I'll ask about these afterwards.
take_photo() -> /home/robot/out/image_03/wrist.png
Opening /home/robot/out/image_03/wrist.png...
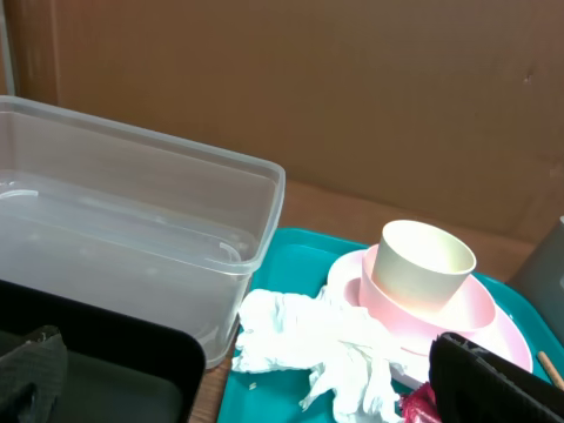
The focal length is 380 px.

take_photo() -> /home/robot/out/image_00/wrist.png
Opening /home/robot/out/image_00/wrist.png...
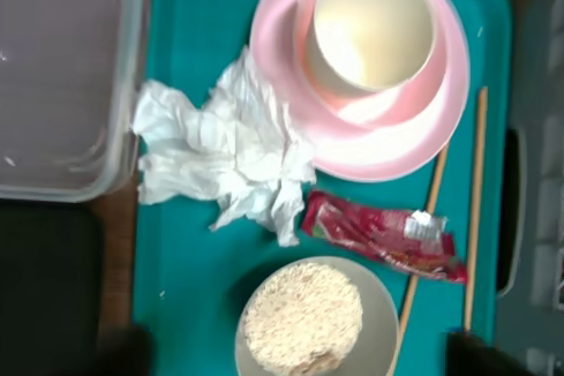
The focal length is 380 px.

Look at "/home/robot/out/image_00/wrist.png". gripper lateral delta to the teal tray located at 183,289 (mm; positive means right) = -87
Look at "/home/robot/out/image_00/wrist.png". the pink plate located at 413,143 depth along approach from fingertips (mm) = 239
